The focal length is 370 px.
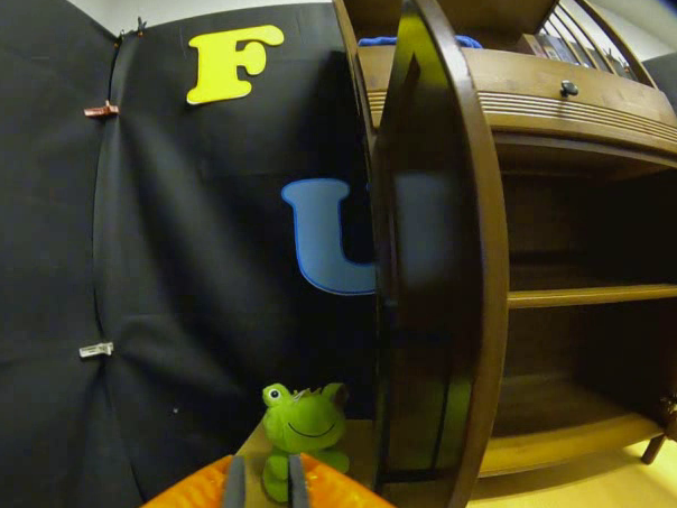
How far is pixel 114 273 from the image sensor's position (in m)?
0.641

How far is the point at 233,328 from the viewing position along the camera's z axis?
2.058ft

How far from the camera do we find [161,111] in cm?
64.4

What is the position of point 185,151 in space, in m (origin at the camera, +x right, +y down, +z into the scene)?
(-0.291, -0.239, 0.640)

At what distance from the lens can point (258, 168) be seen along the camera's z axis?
0.631m

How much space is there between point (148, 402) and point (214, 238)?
0.439 meters

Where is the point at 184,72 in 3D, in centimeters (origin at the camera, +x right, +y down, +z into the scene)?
(-30.6, -46.7, 64.3)

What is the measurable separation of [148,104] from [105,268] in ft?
1.394

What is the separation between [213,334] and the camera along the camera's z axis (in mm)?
630

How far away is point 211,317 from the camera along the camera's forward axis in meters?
0.630

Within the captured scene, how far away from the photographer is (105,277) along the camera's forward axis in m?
0.638

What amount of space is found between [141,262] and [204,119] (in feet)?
1.171

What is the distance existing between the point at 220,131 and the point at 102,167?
0.284 m

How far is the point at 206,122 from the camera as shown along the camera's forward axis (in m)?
0.639
